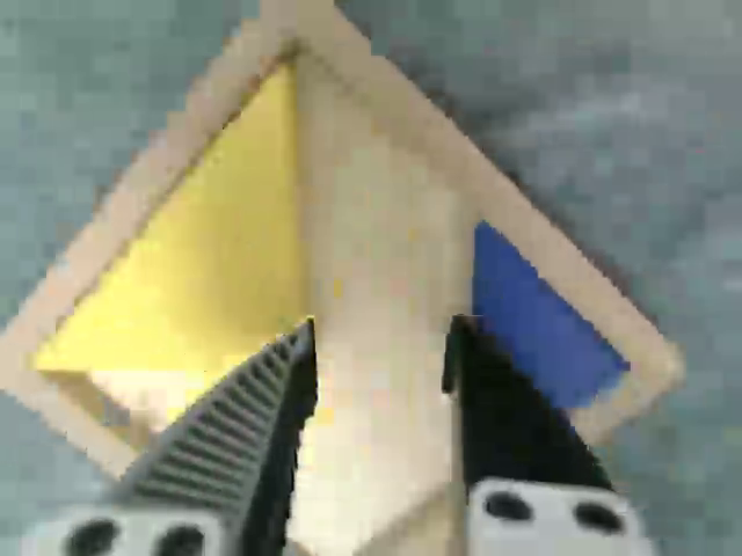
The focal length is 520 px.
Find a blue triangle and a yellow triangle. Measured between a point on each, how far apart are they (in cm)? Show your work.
Blue triangle: at (533, 324), depth ≈ 12.2 cm
Yellow triangle: at (209, 243), depth ≈ 12.3 cm
Offset across the image ≈ 7.8 cm
Depth offset = 12.3 − 12.2 = 0.1 cm
Straight-line distance = √(offset across the image² + depth offset²) = √(7.8² + 0.1²) = 7.8 cm
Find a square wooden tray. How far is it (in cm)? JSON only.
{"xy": [383, 116], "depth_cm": 11.3}
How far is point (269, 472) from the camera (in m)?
0.09
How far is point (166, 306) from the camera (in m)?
0.13
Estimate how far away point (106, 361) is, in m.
0.13
